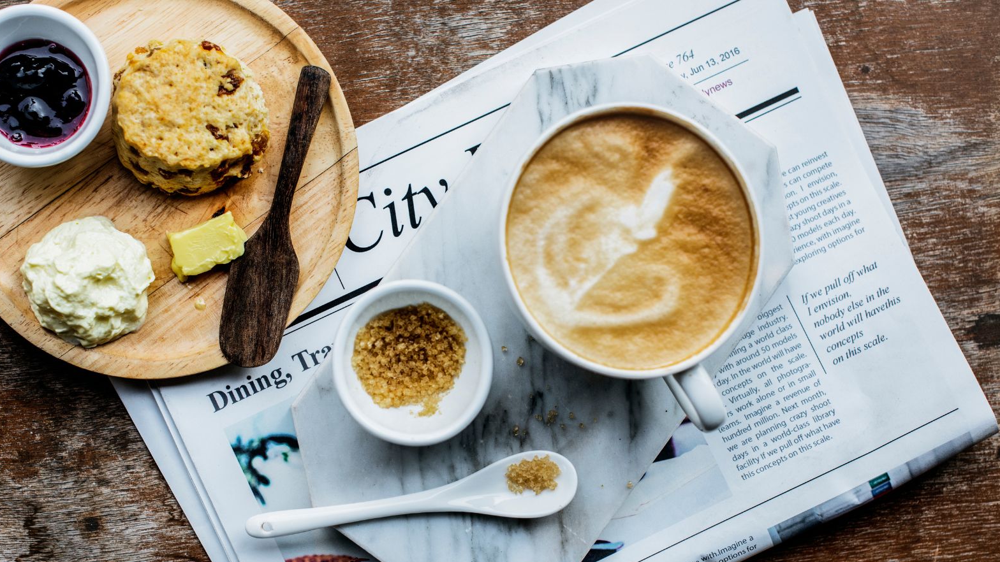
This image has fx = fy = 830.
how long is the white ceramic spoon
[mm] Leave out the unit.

139

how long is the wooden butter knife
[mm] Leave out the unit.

127

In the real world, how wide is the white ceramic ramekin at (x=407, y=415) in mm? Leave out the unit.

67

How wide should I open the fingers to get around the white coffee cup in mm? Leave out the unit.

91

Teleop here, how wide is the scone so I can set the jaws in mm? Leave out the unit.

61

